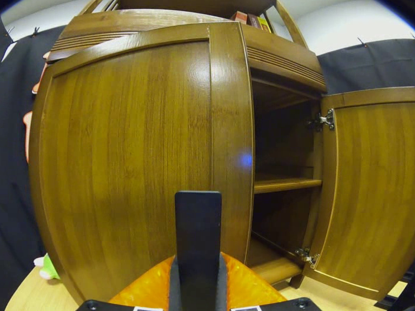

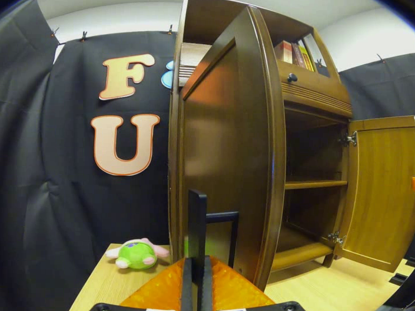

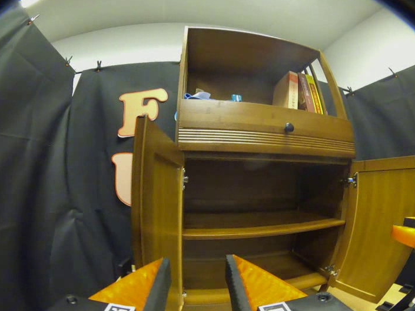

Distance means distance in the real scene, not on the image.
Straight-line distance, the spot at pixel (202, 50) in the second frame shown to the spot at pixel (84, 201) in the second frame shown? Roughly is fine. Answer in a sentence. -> A string stretched from the spot at pixel (202, 50) in the second frame shown to the spot at pixel (84, 201) in the second frame shown would measure 86 cm.
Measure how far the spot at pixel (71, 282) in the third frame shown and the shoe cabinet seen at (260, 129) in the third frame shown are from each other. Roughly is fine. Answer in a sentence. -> distance from the spot at pixel (71, 282) in the third frame shown to the shoe cabinet seen at (260, 129) in the third frame shown is roughly 114 cm
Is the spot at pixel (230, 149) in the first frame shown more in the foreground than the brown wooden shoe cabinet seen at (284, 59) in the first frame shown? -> Yes.
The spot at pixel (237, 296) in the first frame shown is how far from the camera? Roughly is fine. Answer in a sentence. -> The range from the camera to the spot at pixel (237, 296) in the first frame shown is 7 cm.
